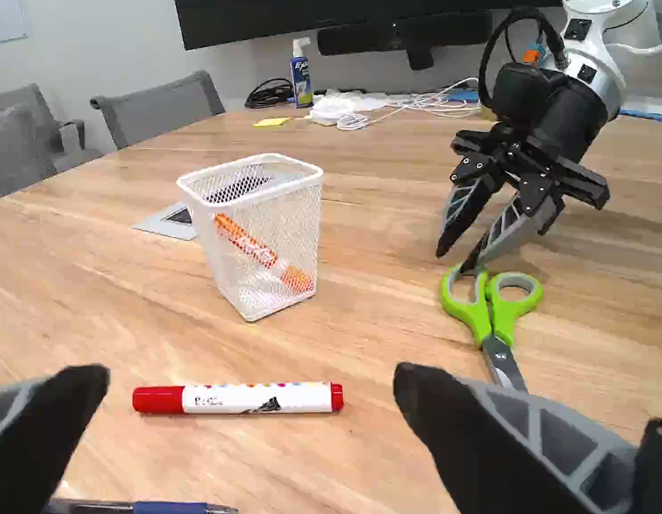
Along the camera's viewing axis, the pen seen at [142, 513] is 197 millimetres out.
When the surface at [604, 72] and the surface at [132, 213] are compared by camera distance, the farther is the surface at [132, 213].
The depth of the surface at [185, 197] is 328 millimetres.
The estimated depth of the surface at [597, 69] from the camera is 343 millimetres.
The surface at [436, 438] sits 99 millimetres from the camera.
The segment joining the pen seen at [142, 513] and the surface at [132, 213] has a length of 493 millimetres.
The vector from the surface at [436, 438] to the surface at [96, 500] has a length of 201 millimetres.
